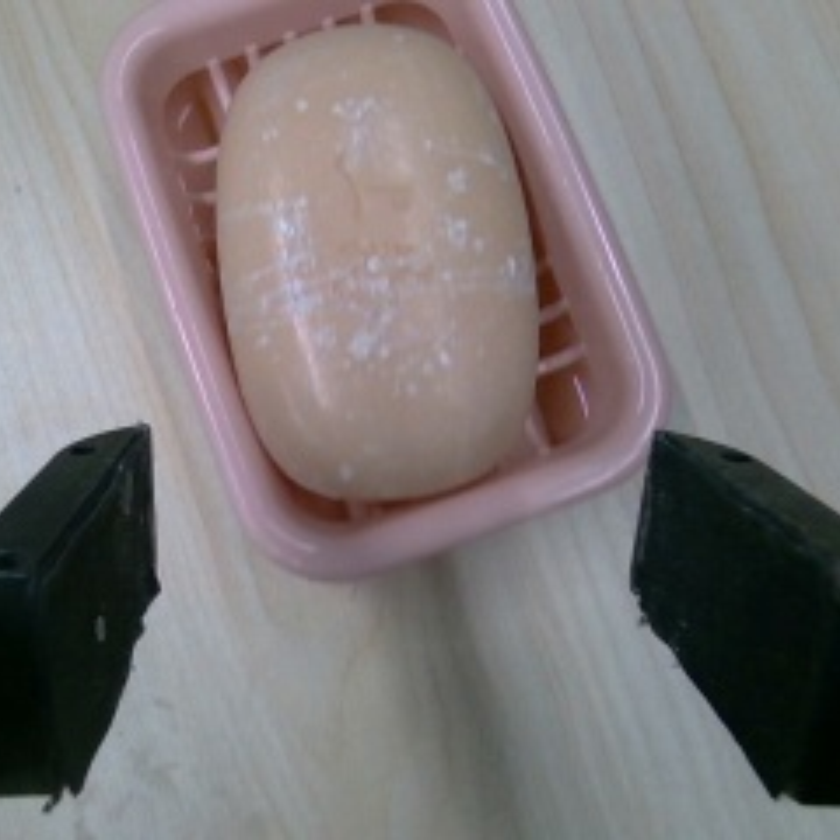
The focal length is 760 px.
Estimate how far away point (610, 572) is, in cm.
16.7
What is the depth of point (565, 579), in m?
0.167
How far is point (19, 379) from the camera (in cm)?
17.8
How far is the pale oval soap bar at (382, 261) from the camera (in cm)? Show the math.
True size ≈ 5.6 cm
Edges: (221, 281), (530, 243)
Apparent size = √((530 − 221)² + (281 − 243)²) = 311 px
Distance from the camera = focal length × true size / apparent size = 760 × 5.6 / 311 = 13.7 cm
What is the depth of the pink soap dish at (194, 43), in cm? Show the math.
True size ≈ 8.3 cm
Edges: (174, 318), (590, 182)
Apparent size = √((590 − 174)² + (318 − 182)²) = 438 px
Distance from the camera = focal length × true size / apparent size = 760 × 8.3 / 438 = 14.4 cm
